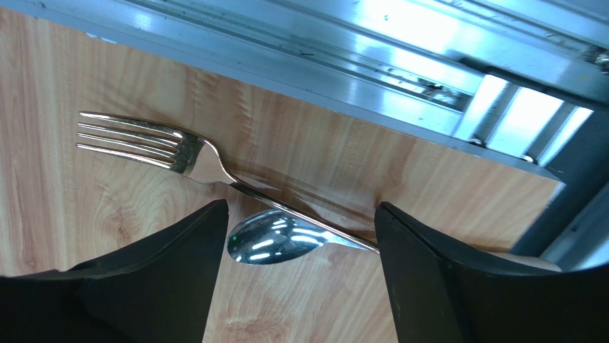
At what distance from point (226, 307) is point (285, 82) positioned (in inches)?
5.83

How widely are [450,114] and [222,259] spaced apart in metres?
0.140

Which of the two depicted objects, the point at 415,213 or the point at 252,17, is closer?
the point at 252,17

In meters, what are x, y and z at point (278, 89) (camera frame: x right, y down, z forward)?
(-0.009, -0.034, 0.128)

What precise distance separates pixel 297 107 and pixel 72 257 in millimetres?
164

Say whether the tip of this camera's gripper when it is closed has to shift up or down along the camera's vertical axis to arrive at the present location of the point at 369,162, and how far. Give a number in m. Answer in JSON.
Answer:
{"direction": "up", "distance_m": 0.021}

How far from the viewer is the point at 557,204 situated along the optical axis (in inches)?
5.87

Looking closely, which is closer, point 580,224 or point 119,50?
point 119,50

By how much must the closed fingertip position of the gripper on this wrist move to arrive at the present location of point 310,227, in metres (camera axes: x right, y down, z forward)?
(0.006, 0.011, 0.003)

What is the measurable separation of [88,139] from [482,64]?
0.177 meters

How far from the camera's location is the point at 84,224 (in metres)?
0.169

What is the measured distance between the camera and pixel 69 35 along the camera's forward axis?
12.2 centimetres

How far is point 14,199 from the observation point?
163 millimetres

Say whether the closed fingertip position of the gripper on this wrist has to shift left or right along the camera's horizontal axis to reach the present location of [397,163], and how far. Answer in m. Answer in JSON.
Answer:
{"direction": "right", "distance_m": 0.045}

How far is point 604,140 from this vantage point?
134 mm

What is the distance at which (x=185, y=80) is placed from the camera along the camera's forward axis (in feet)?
0.420

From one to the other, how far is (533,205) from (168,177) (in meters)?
0.180

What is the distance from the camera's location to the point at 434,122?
13.4 centimetres

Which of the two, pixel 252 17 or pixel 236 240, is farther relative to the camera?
pixel 236 240

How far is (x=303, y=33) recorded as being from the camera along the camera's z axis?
119 mm

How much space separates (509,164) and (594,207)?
5.4 centimetres

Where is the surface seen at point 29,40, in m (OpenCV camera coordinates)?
(-0.110, -0.053, 0.124)

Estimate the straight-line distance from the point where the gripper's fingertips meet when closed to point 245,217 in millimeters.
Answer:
31

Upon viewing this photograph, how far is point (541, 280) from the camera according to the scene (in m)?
0.045

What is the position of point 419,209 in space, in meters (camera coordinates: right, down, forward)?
(0.059, 0.019, 0.152)
